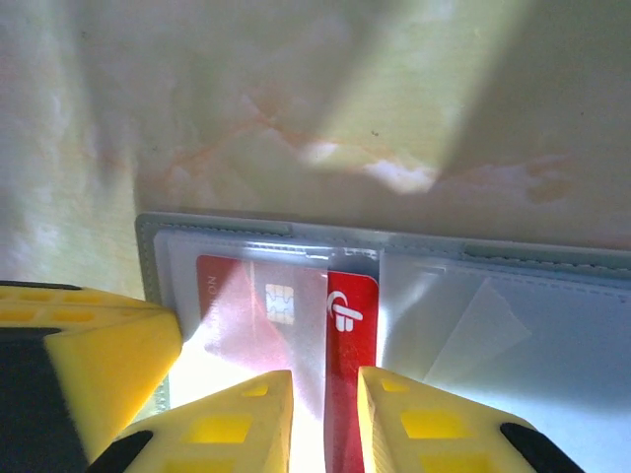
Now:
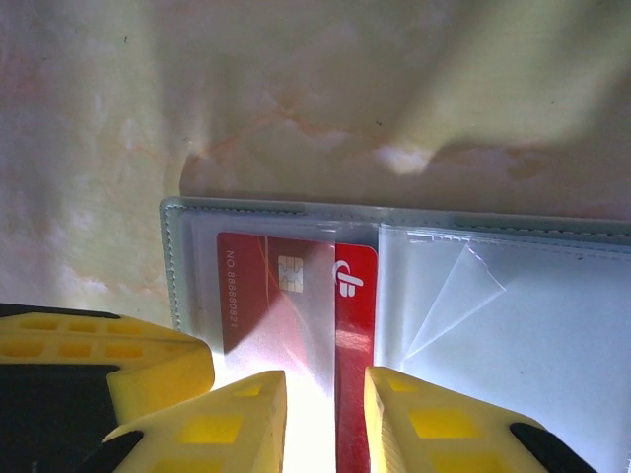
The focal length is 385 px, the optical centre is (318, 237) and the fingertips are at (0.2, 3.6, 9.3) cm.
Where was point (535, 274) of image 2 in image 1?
[566, 317]
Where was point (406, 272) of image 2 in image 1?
[412, 307]
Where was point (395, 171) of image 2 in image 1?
[396, 190]
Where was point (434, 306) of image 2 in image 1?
[445, 347]
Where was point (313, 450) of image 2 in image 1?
out of view
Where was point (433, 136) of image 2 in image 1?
[438, 150]
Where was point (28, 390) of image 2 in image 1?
out of view
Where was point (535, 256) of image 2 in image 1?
[566, 296]
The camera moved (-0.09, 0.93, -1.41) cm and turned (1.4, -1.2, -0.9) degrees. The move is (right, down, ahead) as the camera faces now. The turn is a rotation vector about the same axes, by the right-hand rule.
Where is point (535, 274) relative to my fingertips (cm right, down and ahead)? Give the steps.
Same point in image 1: (566, 317)
Lens distortion: small
Corrected for the turn = (566, 317) rotated by (-1.4, 1.2, 0.9) degrees = (578, 332)
Disparity in y = 332 − 274 = 58 px
Pixels from centre = 332 − 237 = 95 px
Depth = (focal length × move down − pixels from centre × move ahead) ÷ disparity = (385 × 0.93 − 95 × (-1.41)) ÷ 58 = (358.05 − (-133.95)) ÷ 58 = 492 ÷ 58 = 8.5 cm
Right of the camera = (x − centre x) × depth ÷ focal length = (535 − 318) × 8.5 ÷ 385 = 4.8 cm
Down from the camera = (y − centre y) × depth ÷ focal length = (274 − 237) × 8.5 ÷ 385 = 0.8 cm
Offset = (right, down, depth) − fingertips = (4.8, 0.8, 8.5) − (0.2, 3.6, 9.3) = (4.6, -2.8, -0.8) cm
Would closing now pinch that exact spot? no
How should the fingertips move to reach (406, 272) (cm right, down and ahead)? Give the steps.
Same point in image 1: (412, 307)
Lens distortion: small
Corrected for the turn = (412, 307) rotated by (-1.4, 1.2, 0.9) degrees = (420, 319)
Disparity in y = 319 − 272 = 47 px
Pixels from centre = 319 − 237 = 82 px
Depth = (focal length × move down − pixels from centre × move ahead) ÷ disparity = (385 × 0.93 − 82 × (-1.41)) ÷ 47 = (358.05 − (-115.62)) ÷ 47 = 473.67 ÷ 47 = 10.1 cm
Right of the camera = (x − centre x) × depth ÷ focal length = (406 − 318) × 10.1 ÷ 385 = 2.3 cm
Down from the camera = (y − centre y) × depth ÷ focal length = (272 − 237) × 10.1 ÷ 385 = 0.9 cm
Offset = (right, down, depth) − fingertips = (2.3, 0.9, 10.1) − (0.2, 3.6, 9.3) = (2.1, -2.7, 0.8) cm
Would closing now pinch that exact spot? no
